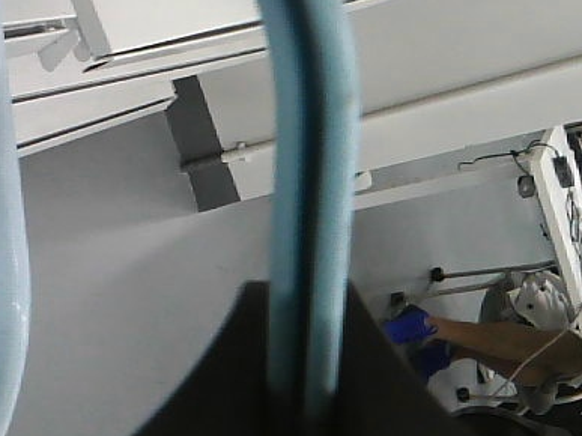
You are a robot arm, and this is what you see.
Give me the range from the camera to the point at [423, 66]. (in meters)
around 1.33 m
If I'm looking through this camera, how far away is the point at [113, 203], in meters?
around 1.41 m
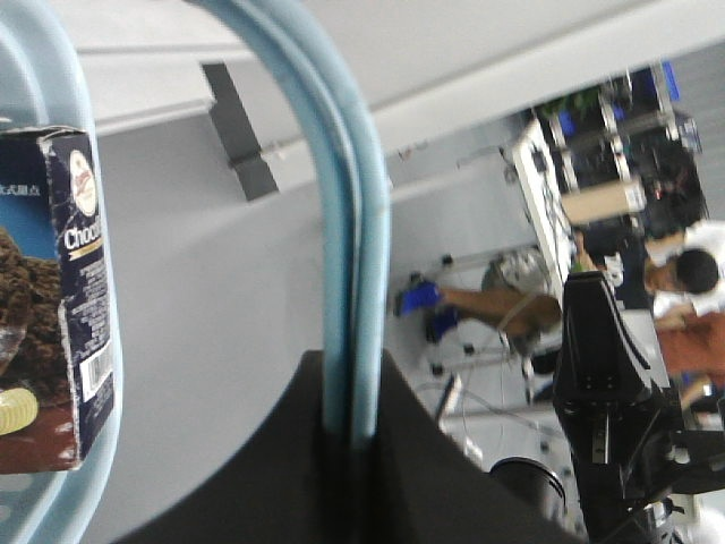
Give me the range from the camera to the point at [384, 472]. (in meters)
around 0.07 m
If I'm looking through this camera, how far away is the point at [142, 195], in meters?
around 1.24 m
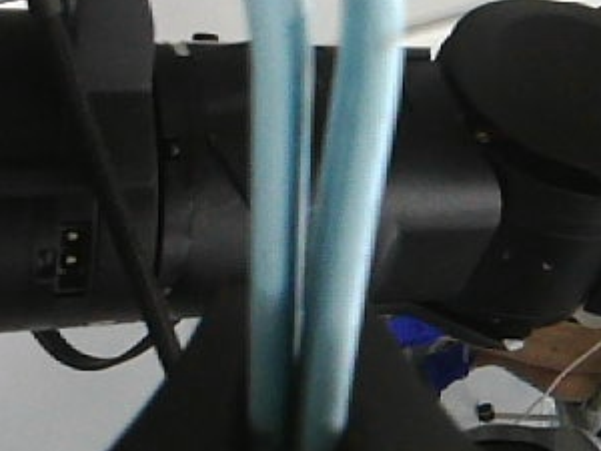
Give me the range from the camera to the point at [587, 265]. (in meters)
around 0.22 m
If I'm looking through this camera, how far away is the point at [551, 33], in meters?
around 0.21 m
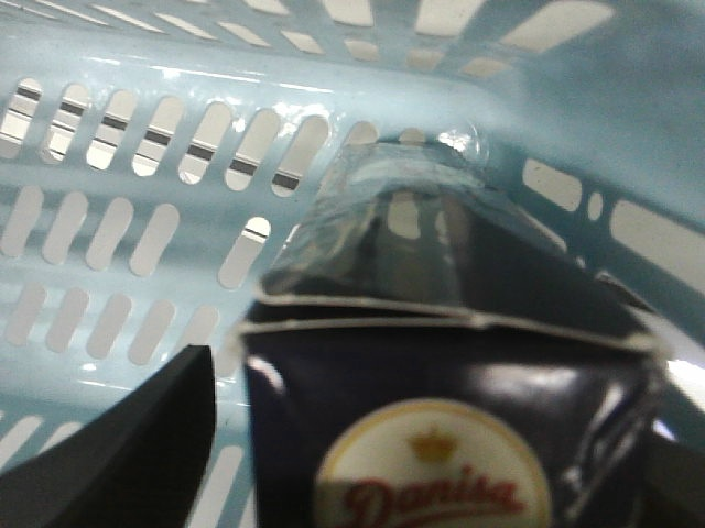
Give me the range from the camera to the point at [153, 452]. (in meters)
around 0.08 m
If I'm looking through this camera, how far away is the point at [413, 33], in meters?
around 0.14 m
